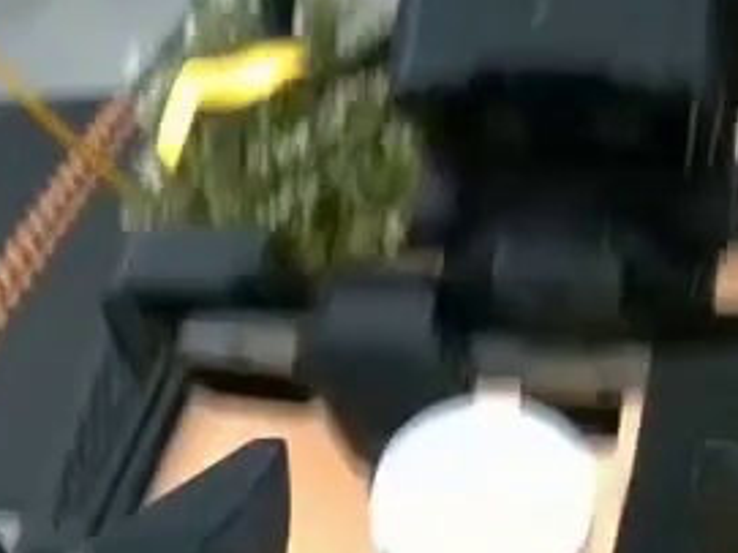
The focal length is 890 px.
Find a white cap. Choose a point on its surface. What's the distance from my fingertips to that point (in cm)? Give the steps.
Where the fingertips would meet: pixel (489, 493), depth ~ 11.0 cm
White cap: pixel (488, 467), depth ~ 10.3 cm
Ahead = object depth - fingertip depth = 10.3 - 11.0 = -0.7 cm
Right of the fingertips ~ -0.1 cm
Down from the fingertips ~ -0.4 cm
Total distance = sqrt(ahead**2 + right**2 + down**2) = sqrt((-0.7)**2 + (-0.1)**2 + (-0.4)**2) = 0.8 cm
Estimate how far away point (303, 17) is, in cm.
42.1
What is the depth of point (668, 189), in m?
0.155
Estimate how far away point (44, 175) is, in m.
2.344
